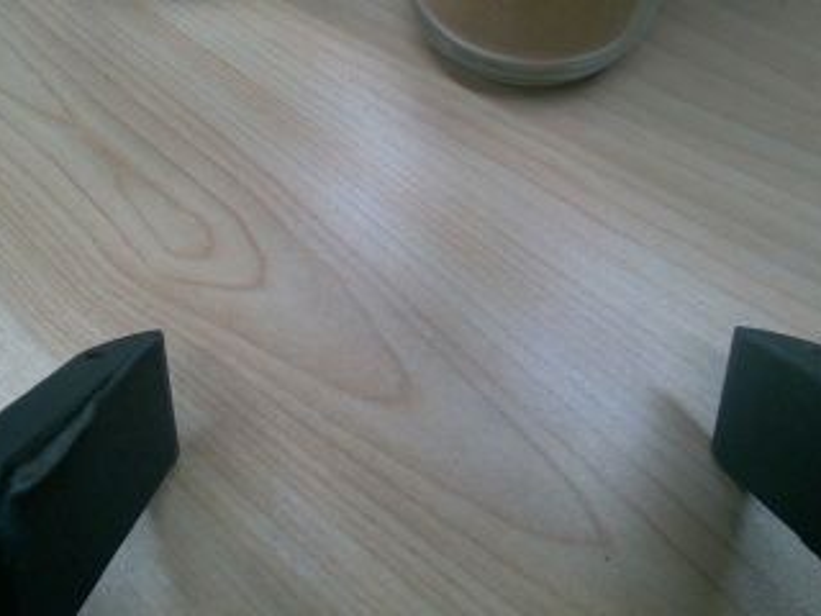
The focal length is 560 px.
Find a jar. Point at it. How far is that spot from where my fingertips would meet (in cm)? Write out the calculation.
Where the fingertips would meet: at (433, 340), depth ~ 11.2 cm
Jar: at (524, 42), depth ~ 16.3 cm
Ahead = object depth - fingertip depth = 16.3 - 11.2 = 5.1 cm
Right of the fingertips ~ 3.1 cm
Down from the fingertips ~ -8.4 cm
Total distance = sqrt(ahead**2 + right**2 + down**2) = sqrt(5.1**2 + 3.1**2 + (-8.4)**2) = 10.3 cm
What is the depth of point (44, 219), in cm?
15.1
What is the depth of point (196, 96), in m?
0.172
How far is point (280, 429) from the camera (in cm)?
12.4
